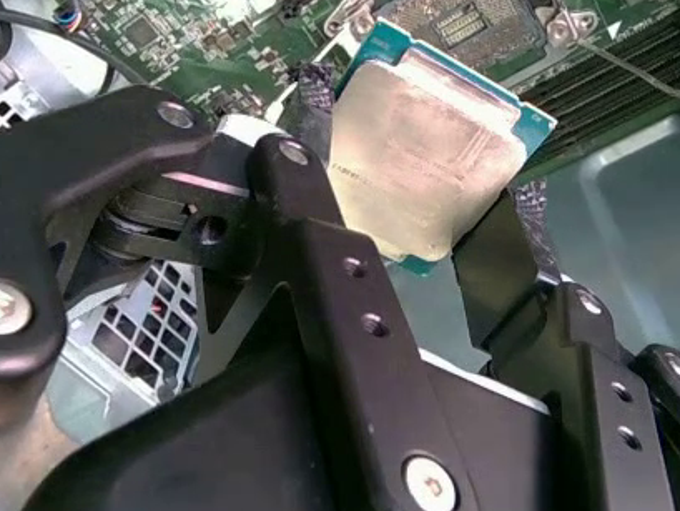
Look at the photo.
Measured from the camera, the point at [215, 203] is 4.1 inches away.
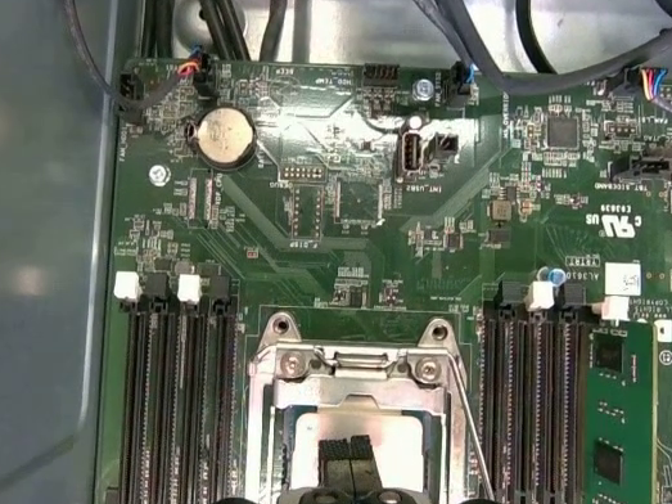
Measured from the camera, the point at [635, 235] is 7.4 inches away.
